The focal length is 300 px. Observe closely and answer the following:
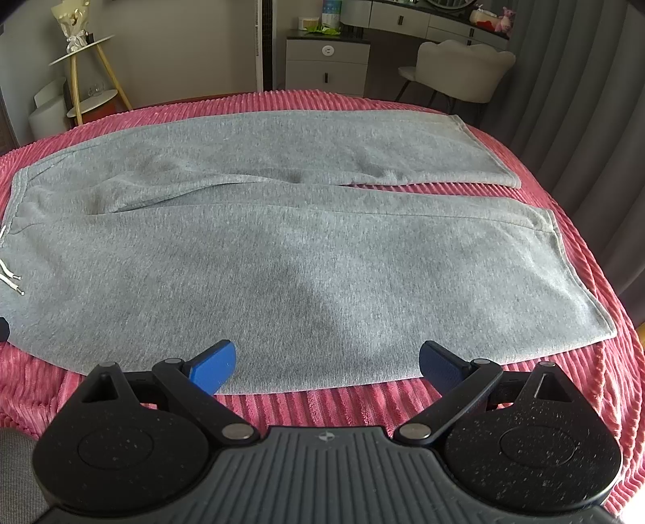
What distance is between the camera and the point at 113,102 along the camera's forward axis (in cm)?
135.6

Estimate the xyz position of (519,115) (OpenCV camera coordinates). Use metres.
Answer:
(0.971, -0.796, 1.128)

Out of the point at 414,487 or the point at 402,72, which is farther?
the point at 402,72

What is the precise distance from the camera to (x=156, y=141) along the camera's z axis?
0.459m

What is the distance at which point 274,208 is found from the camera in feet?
1.108

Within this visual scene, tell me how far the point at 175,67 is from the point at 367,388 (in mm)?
2104

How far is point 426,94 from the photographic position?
145.0 centimetres

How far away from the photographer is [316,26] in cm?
123.9

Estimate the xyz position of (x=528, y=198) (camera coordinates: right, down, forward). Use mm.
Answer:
(353, -130, 428)

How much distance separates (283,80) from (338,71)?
332 millimetres

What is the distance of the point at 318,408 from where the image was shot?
0.218m

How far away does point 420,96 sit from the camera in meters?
1.476

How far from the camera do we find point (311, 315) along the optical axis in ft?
0.865

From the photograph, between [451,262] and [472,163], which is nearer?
[451,262]

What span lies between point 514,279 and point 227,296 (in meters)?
0.319

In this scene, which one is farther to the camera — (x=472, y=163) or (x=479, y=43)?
(x=479, y=43)

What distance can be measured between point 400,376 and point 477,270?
162mm

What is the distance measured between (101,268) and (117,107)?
1937mm

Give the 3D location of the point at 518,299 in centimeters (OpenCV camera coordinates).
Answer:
(22.0, 2.9, 29.3)

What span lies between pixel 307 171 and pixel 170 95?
1866mm

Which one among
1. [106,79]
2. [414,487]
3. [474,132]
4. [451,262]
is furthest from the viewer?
[106,79]

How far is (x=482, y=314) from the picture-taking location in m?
0.279

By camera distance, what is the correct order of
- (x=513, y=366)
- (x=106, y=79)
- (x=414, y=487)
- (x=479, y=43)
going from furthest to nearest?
1. (x=106, y=79)
2. (x=479, y=43)
3. (x=513, y=366)
4. (x=414, y=487)
